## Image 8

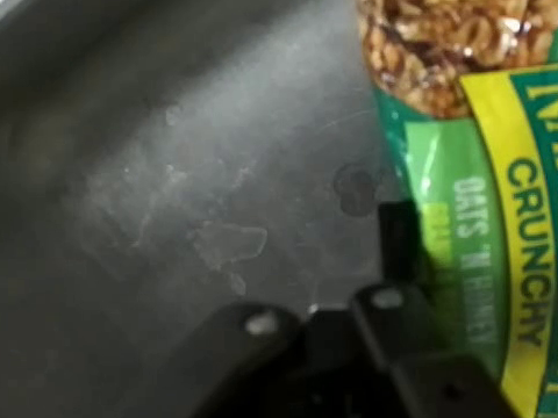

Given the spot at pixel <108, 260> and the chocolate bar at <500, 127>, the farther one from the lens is the spot at pixel <108, 260>.
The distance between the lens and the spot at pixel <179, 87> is 36 cm.
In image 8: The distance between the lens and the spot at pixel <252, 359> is 12 cm.
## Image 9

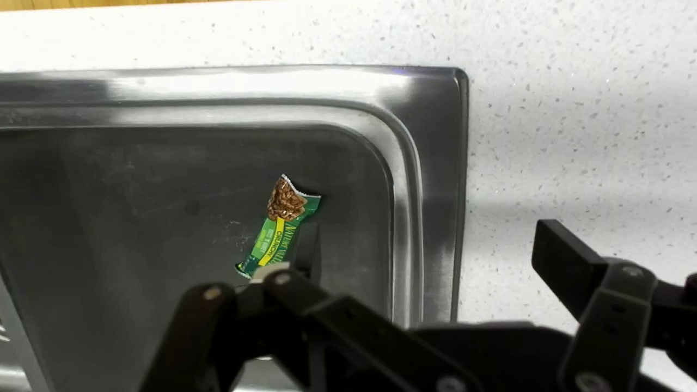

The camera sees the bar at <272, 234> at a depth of 44 cm.
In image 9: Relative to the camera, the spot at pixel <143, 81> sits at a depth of 27 cm.
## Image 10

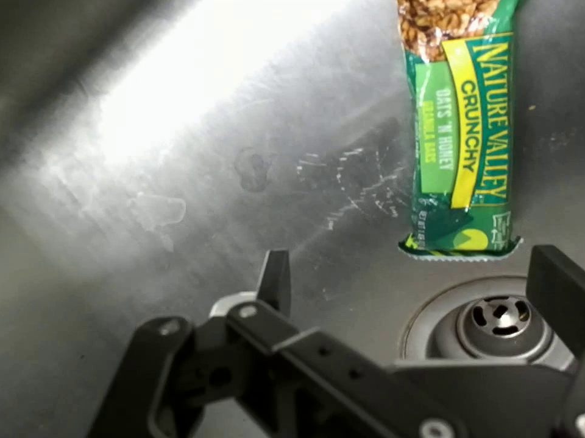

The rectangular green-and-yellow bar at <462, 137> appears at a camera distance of 17 cm.
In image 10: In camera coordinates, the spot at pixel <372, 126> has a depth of 20 cm.
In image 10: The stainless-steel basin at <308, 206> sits 23 cm from the camera.
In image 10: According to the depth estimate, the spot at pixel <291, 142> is 22 cm from the camera.
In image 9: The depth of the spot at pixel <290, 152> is 42 cm.
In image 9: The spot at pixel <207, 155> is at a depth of 43 cm.
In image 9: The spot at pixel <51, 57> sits 28 cm from the camera.
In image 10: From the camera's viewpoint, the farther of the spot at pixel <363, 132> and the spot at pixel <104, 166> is the spot at pixel <104, 166>.
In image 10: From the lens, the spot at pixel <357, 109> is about 20 cm away.
